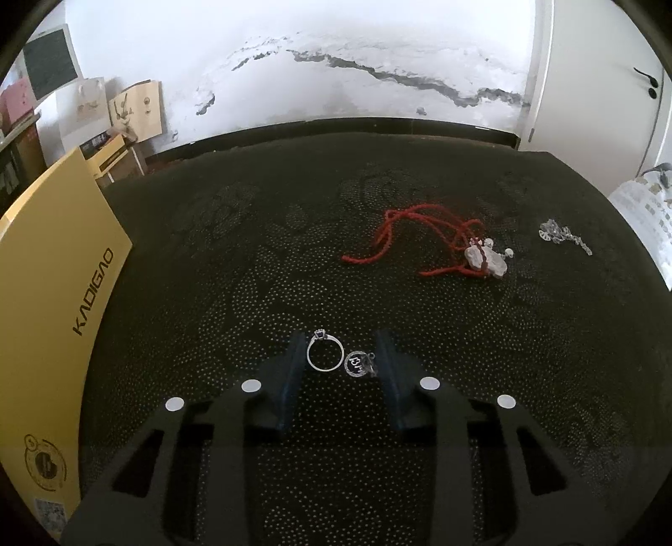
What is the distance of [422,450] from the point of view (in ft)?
0.303

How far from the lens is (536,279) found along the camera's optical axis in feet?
0.487

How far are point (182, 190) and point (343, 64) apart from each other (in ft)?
4.206

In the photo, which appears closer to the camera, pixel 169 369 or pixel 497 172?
pixel 169 369

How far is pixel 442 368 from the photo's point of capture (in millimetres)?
117

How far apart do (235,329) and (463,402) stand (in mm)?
118

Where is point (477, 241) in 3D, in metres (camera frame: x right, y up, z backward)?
(0.100, 0.022, -0.163)

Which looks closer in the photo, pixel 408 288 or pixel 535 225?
pixel 408 288

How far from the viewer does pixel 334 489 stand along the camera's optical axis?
0.083 meters

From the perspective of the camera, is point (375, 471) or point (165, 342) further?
point (165, 342)

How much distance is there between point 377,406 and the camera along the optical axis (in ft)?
0.353

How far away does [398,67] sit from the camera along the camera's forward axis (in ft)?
3.393

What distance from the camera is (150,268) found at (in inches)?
6.45

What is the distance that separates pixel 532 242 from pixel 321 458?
21.9 centimetres

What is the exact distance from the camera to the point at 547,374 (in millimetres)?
105

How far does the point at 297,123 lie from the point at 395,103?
57.1 cm

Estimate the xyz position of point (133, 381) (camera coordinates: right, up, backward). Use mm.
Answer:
(-123, -67, -109)

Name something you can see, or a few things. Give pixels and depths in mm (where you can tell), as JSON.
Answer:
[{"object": "round silver charm", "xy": [357, 363], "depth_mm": 122}, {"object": "crumpled silver chain", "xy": [563, 235]}, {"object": "pale stone pendant", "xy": [491, 259], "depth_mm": 155}, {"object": "small dark stone", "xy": [321, 335], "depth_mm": 132}, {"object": "dark dotted floral-textured bedspread", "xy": [252, 273], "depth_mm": 158}]
